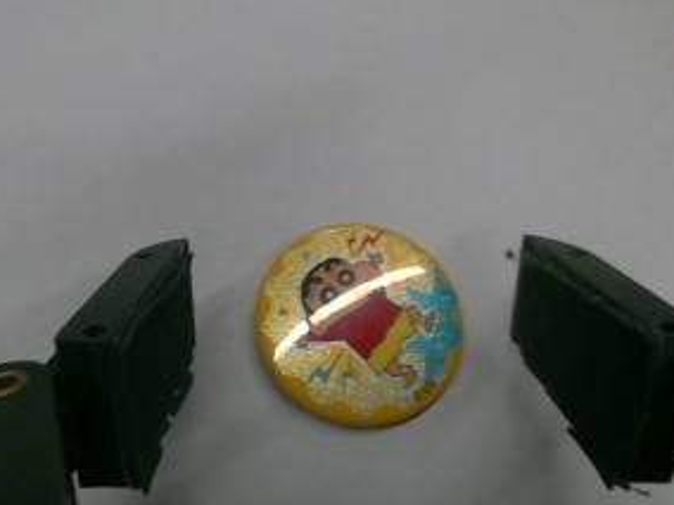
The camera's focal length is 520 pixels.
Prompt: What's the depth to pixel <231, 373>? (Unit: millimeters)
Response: Depth: 106 mm.

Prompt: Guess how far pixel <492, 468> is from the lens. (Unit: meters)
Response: I'd say 0.101 m.

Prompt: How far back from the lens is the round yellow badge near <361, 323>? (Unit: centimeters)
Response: It's about 10.5 cm away.

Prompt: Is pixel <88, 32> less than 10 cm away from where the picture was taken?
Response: No

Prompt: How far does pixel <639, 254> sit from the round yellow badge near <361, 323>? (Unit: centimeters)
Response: Roughly 7.2 cm in a straight line.

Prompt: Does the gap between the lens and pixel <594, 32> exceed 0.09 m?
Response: Yes

